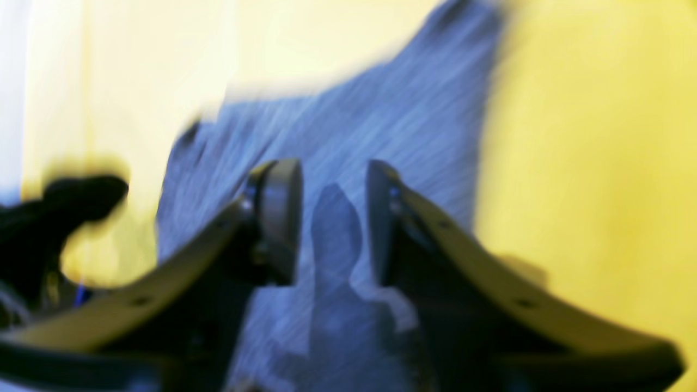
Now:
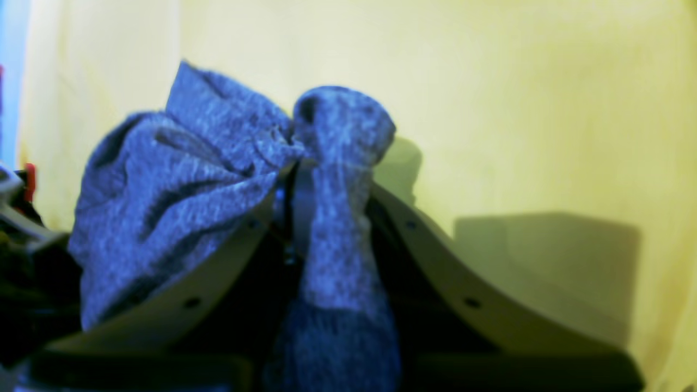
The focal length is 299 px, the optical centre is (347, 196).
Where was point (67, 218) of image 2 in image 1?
[90, 260]
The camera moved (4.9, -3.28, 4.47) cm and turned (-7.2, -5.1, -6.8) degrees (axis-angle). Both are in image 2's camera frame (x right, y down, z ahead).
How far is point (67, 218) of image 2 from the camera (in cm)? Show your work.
Same point in image 1: (90, 260)
Lens distortion: small
Without the rotation = (90, 260) rotated by (7.2, 5.1, 6.8) degrees = (133, 192)
Parallax in x = 133 - 67 = 66 px
Pixels from centre = 133 - 347 = -214 px
Depth = (focal length × move right - pixels from centre × move ahead) / parallax = (299 × 4.9 - (-214) × 4.47) / 66 = (1465.1 - (-956.58)) / 66 = 2421.68 / 66 = 36.7 cm
